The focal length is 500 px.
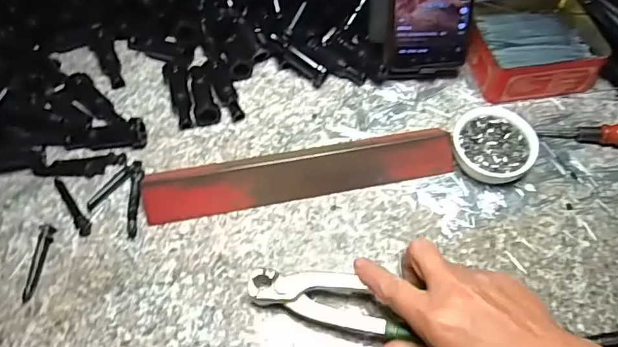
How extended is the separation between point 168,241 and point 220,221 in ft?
0.141

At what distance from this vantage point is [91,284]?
0.395 m

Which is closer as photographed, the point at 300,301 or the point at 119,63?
the point at 300,301

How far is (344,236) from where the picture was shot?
1.336 feet

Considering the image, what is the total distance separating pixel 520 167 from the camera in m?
0.413

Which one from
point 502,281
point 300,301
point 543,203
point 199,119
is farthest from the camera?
point 199,119

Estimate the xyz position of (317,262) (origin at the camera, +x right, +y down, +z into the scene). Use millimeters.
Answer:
(8, 70, 397)

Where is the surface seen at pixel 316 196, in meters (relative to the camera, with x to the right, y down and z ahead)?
(0.008, 0.019, 0.425)

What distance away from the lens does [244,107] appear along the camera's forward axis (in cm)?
48.1

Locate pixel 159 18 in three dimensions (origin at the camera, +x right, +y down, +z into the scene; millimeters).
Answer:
(-152, -160, 527)

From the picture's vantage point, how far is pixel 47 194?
43.7 centimetres

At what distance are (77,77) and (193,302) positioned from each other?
0.803ft

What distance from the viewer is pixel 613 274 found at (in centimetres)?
38.3

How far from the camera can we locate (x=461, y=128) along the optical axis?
0.434 meters

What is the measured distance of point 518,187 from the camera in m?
0.426

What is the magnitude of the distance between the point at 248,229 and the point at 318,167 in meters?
0.077

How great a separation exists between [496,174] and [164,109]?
0.309 m

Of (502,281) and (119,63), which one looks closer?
(502,281)

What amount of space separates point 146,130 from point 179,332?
189mm

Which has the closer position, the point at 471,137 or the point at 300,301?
the point at 300,301

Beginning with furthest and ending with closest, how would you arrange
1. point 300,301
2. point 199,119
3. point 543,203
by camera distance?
point 199,119 > point 543,203 > point 300,301

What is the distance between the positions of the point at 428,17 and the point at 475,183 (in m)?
0.157

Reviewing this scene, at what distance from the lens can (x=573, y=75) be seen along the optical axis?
461 mm
